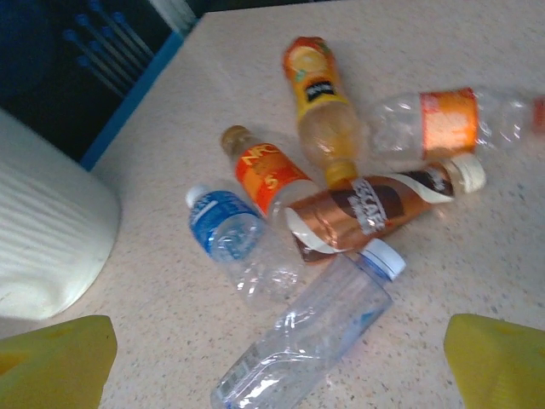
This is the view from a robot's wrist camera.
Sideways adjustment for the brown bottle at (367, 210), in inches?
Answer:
2.8 inches to the right
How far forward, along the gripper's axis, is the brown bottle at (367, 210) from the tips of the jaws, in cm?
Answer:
16.5 centimetres
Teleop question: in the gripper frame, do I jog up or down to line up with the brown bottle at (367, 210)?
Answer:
down
